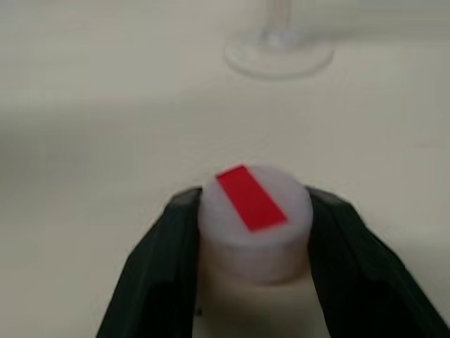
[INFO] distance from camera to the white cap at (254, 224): 8 centimetres.
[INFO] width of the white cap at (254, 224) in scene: 3 centimetres.
